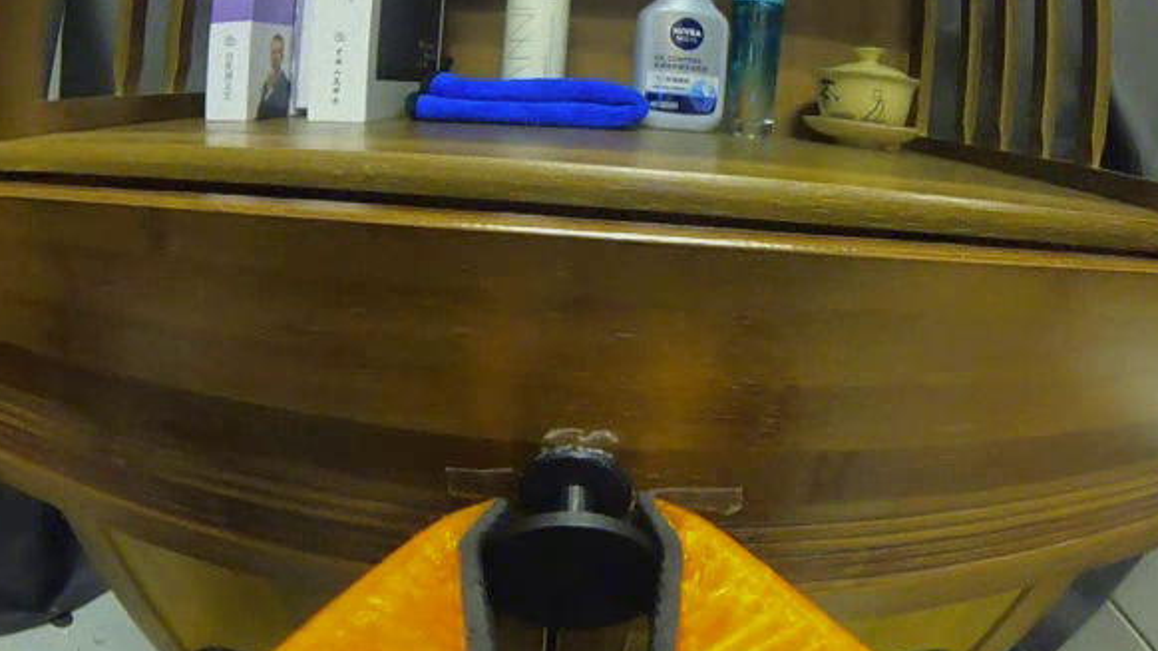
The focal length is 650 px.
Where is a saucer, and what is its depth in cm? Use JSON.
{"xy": [860, 134], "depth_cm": 42.4}
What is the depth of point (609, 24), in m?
0.509
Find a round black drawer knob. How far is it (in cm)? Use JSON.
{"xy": [574, 544], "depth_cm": 11.3}
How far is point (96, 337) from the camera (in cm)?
15.4
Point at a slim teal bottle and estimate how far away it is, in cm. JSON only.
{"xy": [757, 46], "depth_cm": 41.8}
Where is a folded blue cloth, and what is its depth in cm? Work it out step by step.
Location: (530, 94)
Edges: (415, 95), (647, 107)
Size in the image = sqrt((647 - 415)^2 + (107 - 95)^2) = 232 px
Physical size: about 13.5 cm
Depth = focal length * physical size / size in the image = 650 * 13.5 / 232 = 37.8 cm
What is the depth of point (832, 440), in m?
0.157
